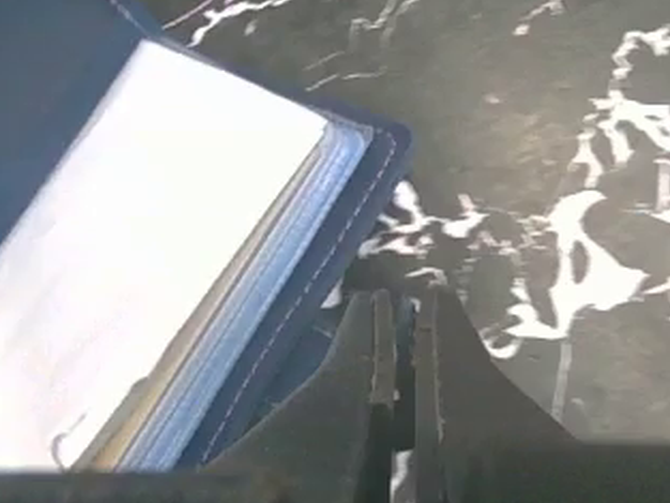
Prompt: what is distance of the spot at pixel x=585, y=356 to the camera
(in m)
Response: Estimated at 0.195 m.

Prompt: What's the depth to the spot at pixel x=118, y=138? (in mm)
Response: Depth: 167 mm.

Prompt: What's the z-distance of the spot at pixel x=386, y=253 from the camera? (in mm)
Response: 199 mm.

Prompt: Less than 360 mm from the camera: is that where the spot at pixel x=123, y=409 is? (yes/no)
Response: yes

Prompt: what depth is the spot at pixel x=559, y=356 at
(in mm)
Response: 196 mm, roughly.

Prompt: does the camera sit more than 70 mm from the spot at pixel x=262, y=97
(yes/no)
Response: yes

